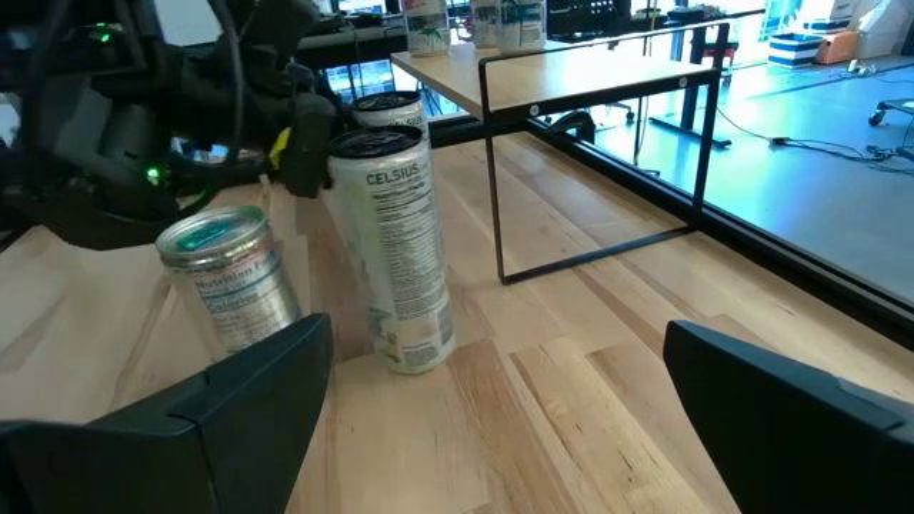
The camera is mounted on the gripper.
length of the tall white can near x=393, y=244 = 6.3 inches
measured distance the tall white can near x=393, y=244 to the shorter green-topped can near x=222, y=279 = 3.5 inches
required jaw opening for the tall white can near x=393, y=244 = 2.1 inches
